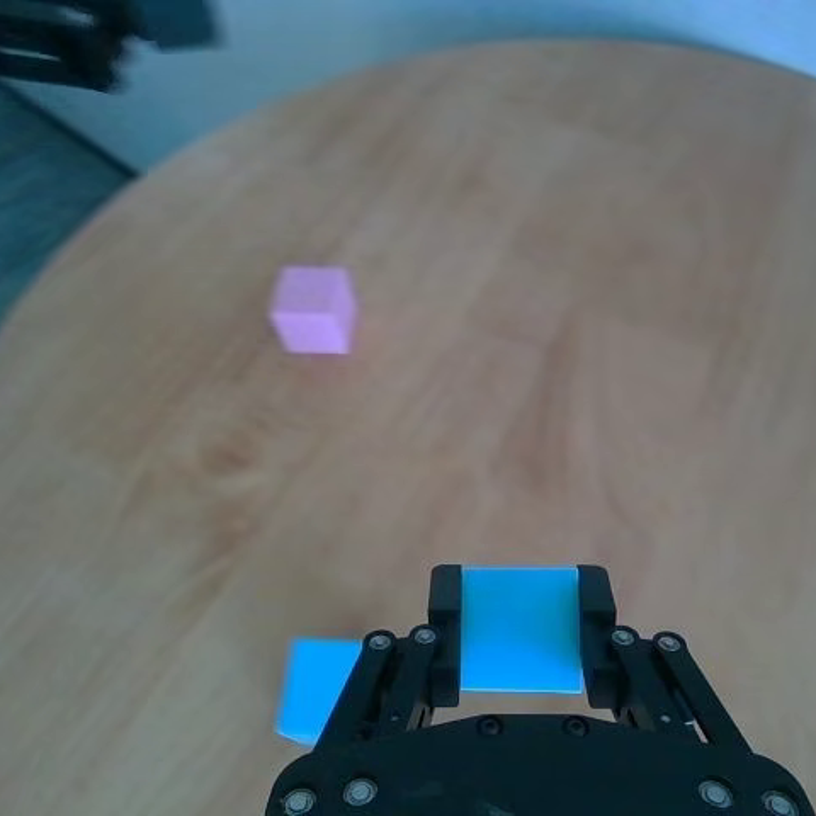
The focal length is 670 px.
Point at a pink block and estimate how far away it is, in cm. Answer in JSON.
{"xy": [313, 306], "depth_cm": 31.1}
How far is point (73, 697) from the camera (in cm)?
25.4
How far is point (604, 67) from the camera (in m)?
0.45
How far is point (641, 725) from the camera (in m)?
0.12
